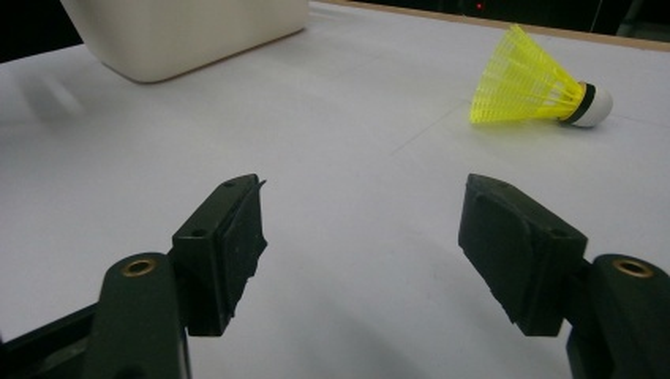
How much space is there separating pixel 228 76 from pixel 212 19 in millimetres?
59

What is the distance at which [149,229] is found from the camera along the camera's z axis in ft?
0.612

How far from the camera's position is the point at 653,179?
18.7cm

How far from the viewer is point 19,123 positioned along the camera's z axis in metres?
0.294

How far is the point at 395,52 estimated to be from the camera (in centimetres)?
36.4

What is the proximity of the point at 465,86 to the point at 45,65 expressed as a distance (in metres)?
0.474

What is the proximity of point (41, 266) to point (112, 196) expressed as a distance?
0.053 meters

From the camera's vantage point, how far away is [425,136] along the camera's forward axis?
0.773ft

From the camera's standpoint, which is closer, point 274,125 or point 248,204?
point 248,204

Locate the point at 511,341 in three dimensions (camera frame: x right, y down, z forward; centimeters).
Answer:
(6.5, 5.7, 12.6)

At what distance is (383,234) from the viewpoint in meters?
0.171

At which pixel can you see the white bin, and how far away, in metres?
(182, 30), 0.329 metres

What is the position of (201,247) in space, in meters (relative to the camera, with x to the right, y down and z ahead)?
(-0.026, 0.011, 0.068)

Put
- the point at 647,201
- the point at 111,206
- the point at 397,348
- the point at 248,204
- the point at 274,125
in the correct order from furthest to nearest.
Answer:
the point at 274,125 → the point at 111,206 → the point at 647,201 → the point at 397,348 → the point at 248,204

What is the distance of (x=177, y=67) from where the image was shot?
0.344 meters

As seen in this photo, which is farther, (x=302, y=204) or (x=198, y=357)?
(x=302, y=204)

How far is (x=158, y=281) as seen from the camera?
6.3 centimetres

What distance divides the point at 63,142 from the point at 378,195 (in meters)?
0.249
